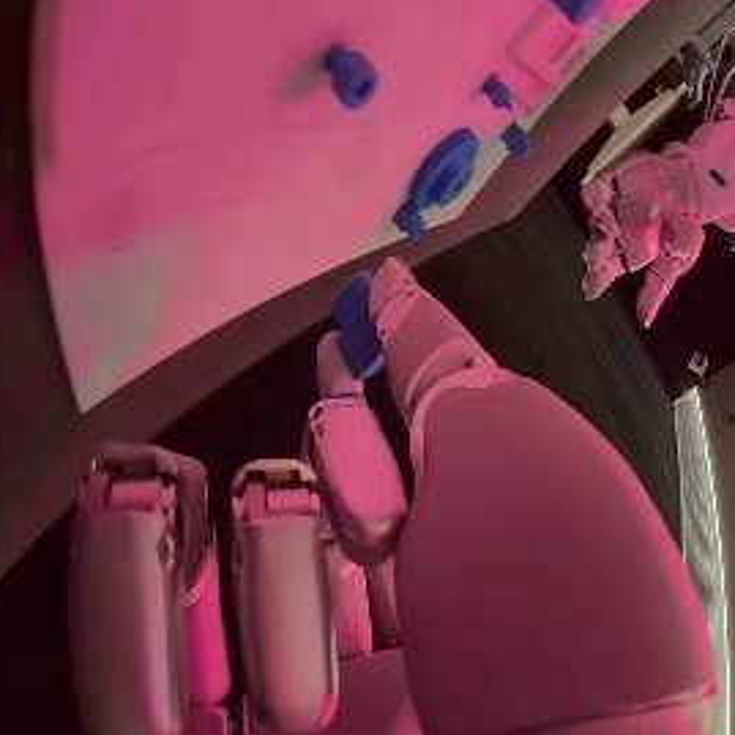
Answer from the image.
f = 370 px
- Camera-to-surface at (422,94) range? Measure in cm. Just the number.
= 16.6
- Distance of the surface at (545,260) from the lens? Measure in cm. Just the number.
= 161.0
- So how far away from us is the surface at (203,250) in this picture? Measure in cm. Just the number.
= 14.6
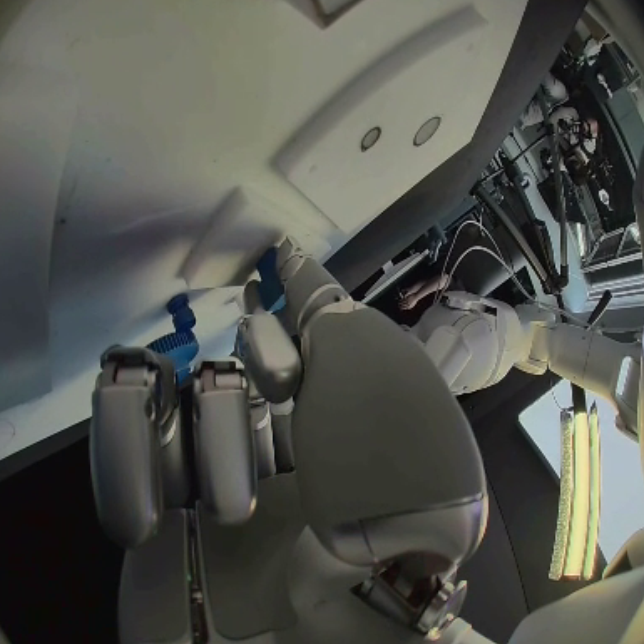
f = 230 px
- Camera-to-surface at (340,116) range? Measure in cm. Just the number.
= 7.6
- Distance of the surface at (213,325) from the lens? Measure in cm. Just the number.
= 18.6
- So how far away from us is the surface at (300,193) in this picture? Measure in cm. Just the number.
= 11.6
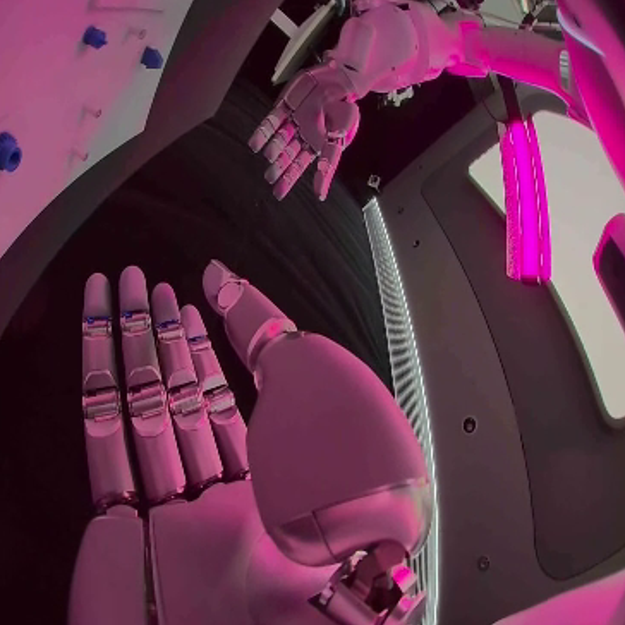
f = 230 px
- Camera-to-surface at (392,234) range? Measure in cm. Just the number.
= 219.8
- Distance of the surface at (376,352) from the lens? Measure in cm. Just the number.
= 137.8
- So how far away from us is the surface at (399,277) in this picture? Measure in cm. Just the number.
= 191.4
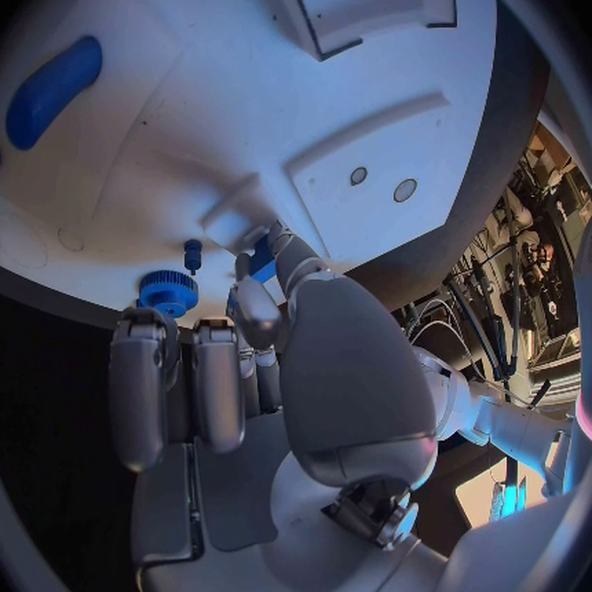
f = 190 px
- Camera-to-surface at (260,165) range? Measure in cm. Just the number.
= 9.8
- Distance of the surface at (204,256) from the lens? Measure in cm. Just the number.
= 14.4
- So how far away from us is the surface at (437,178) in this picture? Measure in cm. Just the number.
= 12.1
